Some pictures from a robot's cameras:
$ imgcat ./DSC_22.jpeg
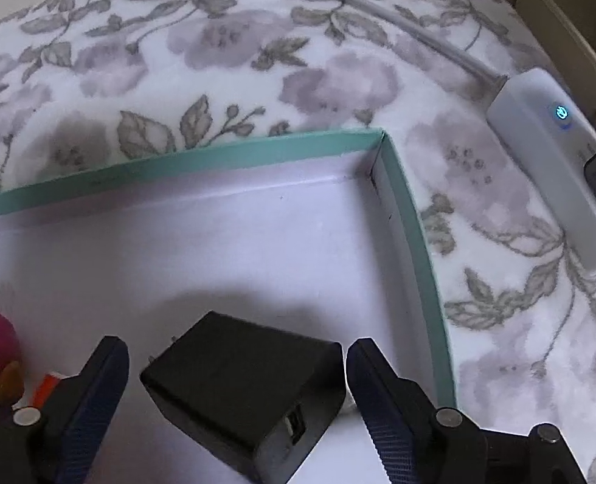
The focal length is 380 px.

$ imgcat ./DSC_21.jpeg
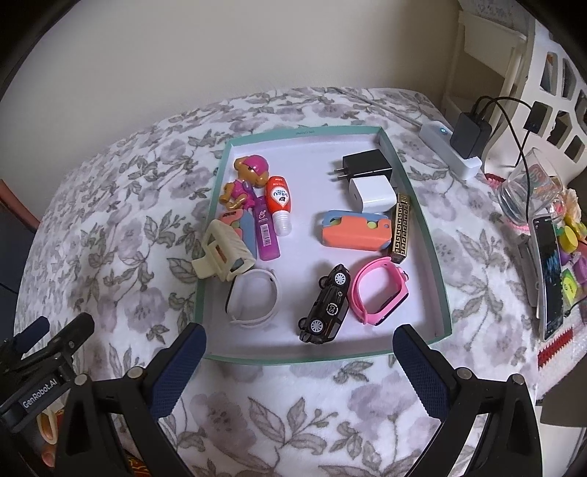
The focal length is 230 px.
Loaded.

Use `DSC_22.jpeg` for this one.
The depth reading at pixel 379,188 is 16.5 cm.
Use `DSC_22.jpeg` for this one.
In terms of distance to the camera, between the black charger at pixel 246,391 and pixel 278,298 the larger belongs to pixel 278,298.
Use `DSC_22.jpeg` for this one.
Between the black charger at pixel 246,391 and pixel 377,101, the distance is 16.1 cm.
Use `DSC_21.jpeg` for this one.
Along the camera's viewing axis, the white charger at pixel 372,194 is 22.2 cm out.
